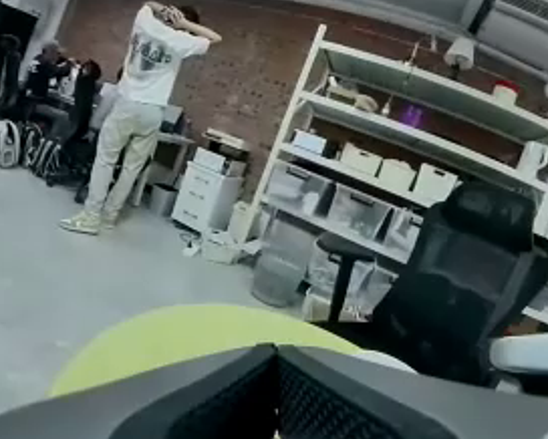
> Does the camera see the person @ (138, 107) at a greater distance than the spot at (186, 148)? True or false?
false
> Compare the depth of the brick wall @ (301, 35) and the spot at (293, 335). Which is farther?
the brick wall @ (301, 35)
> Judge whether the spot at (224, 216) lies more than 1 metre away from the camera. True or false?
true
